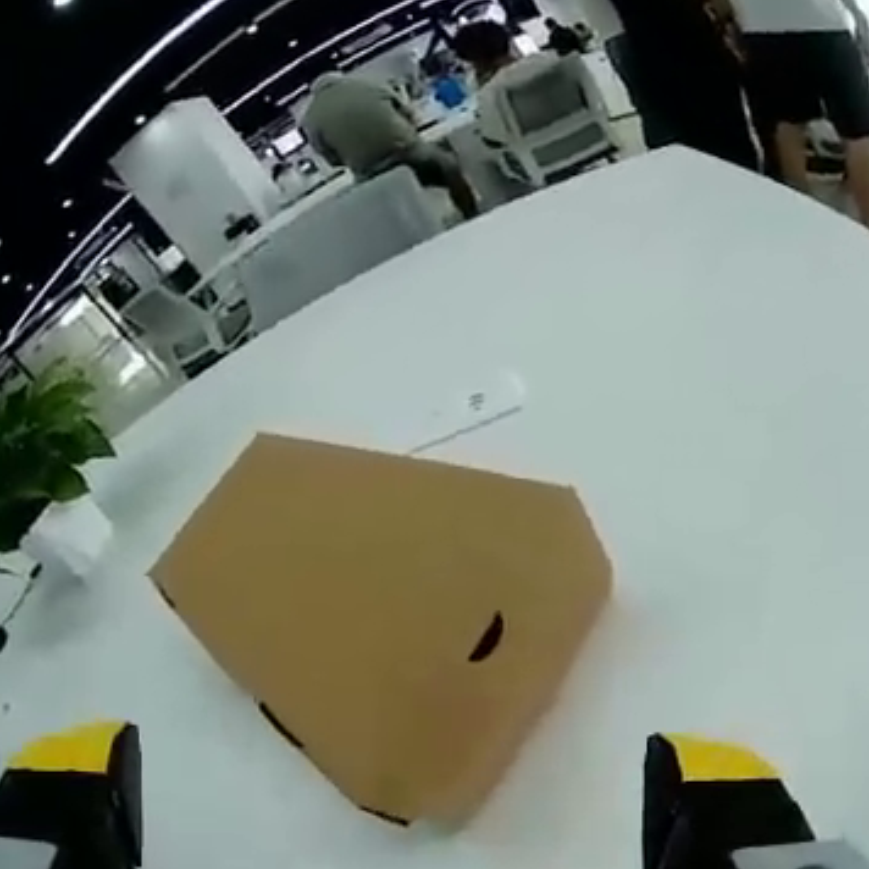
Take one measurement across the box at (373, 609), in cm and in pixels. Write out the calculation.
Physical span ≈ 15.1 cm
Endpoints: (282, 731), (477, 471)
Span in the image = √((477 − 282)² + (731 − 471)²) = 325 px
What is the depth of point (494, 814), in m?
0.216
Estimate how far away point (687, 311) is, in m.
0.363
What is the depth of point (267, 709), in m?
0.223
